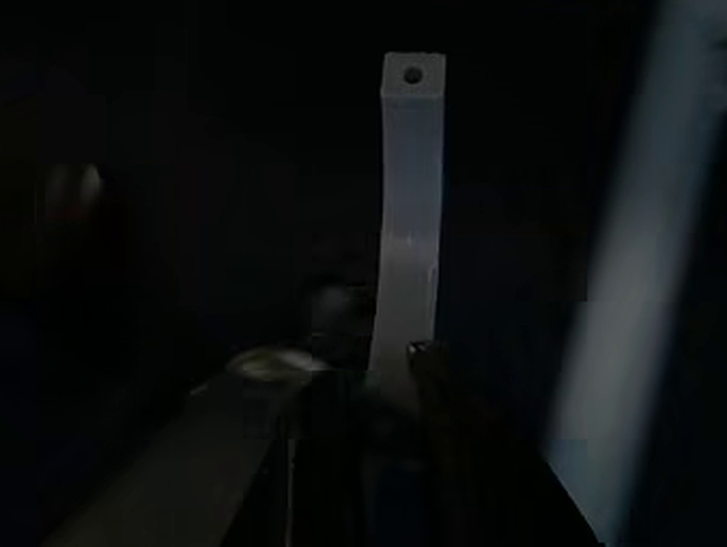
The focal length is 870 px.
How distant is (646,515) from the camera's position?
0.589 m

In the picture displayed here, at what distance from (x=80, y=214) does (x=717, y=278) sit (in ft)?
1.431

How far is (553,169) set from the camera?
1.926 ft

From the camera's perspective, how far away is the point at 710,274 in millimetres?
581

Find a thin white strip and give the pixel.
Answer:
(409, 203)

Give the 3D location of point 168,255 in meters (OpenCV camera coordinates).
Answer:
(-0.137, -0.013, 0.606)

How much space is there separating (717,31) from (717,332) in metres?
0.197

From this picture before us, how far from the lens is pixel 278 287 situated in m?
0.602

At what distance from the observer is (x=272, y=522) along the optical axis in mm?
82

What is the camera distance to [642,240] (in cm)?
58.2

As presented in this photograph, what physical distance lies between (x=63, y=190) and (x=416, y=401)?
1.837 ft

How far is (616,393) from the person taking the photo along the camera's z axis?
58.7 cm

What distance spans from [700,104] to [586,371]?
19.0 cm

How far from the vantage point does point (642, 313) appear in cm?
58.4

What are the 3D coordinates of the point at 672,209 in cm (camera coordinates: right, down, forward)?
(20.2, -4.2, 58.1)
